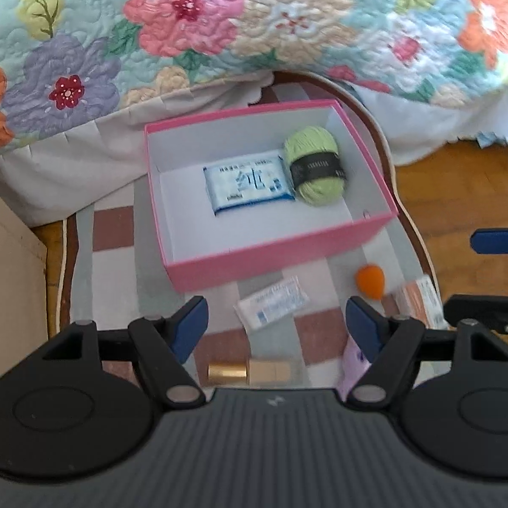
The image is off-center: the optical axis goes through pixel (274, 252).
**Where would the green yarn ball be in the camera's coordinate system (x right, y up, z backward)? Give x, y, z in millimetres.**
[58, 87, -432]

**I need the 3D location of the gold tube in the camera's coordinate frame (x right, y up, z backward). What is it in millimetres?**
[-51, -163, -332]

